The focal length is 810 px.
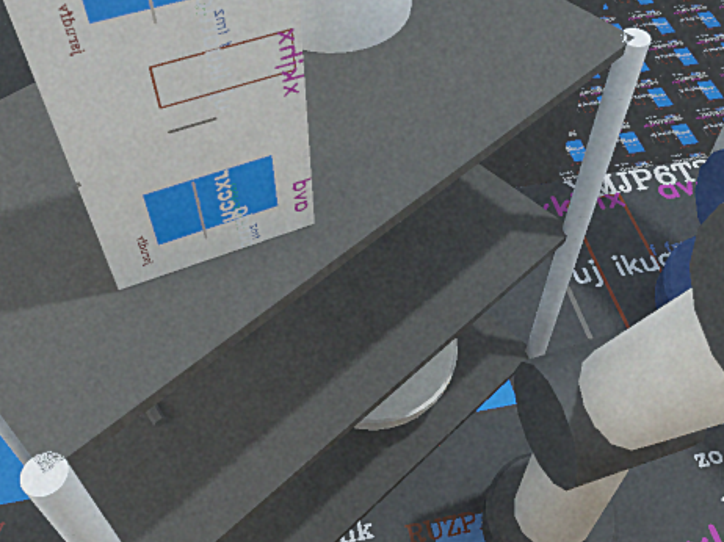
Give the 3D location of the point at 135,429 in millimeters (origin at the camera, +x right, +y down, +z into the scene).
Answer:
(-131, 92, 475)

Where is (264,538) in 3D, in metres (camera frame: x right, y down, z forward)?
(-0.072, 0.195, 0.602)

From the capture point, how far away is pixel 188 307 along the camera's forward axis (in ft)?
1.077

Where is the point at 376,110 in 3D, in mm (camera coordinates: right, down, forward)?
(7, -80, 399)

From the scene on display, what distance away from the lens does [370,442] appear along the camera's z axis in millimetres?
646

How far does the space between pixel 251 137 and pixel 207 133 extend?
0.018 m

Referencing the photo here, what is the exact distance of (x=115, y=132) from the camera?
272 mm

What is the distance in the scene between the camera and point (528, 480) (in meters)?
0.534

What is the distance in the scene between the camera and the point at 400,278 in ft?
1.772

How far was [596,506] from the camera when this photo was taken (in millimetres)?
507

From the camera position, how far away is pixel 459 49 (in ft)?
1.405

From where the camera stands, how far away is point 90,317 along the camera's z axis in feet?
1.068

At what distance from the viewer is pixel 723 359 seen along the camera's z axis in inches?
10.68

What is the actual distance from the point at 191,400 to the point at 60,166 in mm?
171
